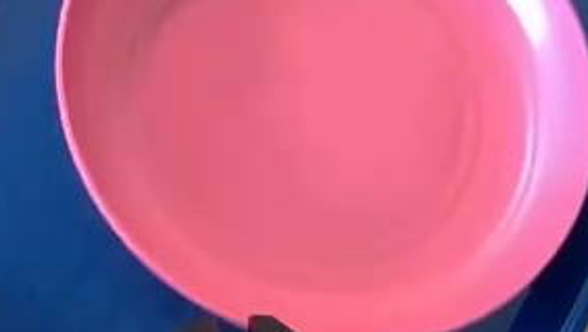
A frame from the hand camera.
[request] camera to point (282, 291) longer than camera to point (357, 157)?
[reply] No
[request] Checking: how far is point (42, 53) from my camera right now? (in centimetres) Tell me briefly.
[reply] Measured from the camera, point (42, 53) is 32.4cm away.
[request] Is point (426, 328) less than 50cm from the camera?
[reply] Yes
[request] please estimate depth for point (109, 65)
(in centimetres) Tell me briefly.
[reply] Along the camera's viewing axis, point (109, 65) is 30.8cm out.
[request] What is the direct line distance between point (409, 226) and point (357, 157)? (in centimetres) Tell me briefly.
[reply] A string stretched from point (409, 226) to point (357, 157) would measure 4.1cm.
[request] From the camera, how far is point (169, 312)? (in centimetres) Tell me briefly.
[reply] Relative to the camera, point (169, 312) sits at a depth of 29.9cm.
